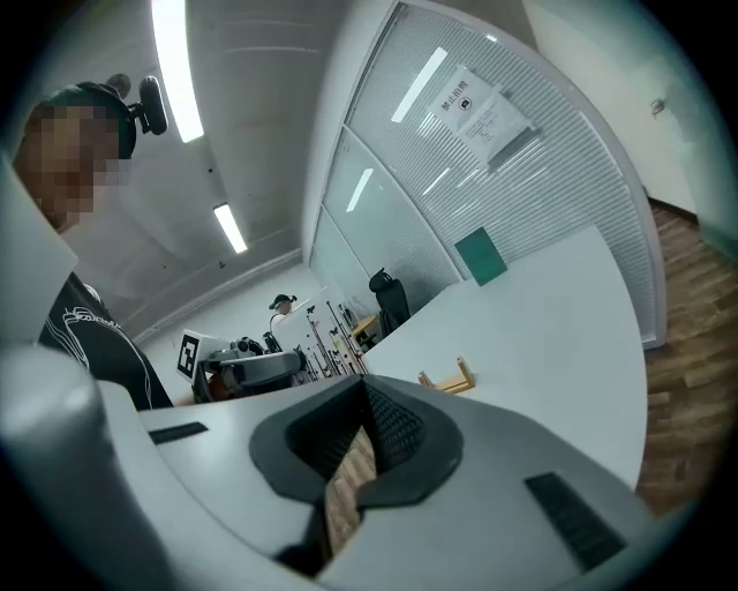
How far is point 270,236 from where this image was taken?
3604mm

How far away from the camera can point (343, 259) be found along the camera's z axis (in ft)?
8.521

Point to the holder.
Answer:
(449, 376)

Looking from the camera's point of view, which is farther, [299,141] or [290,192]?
[290,192]

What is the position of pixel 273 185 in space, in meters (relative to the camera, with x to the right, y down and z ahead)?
(-1.797, -2.065, 2.806)

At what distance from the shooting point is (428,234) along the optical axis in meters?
1.229

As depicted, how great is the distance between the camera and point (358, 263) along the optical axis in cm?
229.0

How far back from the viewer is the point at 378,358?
789 millimetres

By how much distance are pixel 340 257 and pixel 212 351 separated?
2.533m

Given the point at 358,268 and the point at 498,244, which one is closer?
the point at 498,244

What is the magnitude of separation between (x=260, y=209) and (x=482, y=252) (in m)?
4.007

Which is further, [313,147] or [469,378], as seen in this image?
[313,147]

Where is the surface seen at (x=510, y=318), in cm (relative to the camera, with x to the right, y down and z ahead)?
(41.2, 7.4, 41.5)

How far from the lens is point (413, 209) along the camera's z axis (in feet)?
3.932

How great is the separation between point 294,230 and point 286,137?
81.01 inches

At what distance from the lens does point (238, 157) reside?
1.870m

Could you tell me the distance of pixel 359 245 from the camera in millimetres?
2057

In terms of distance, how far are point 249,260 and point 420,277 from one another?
4098 millimetres
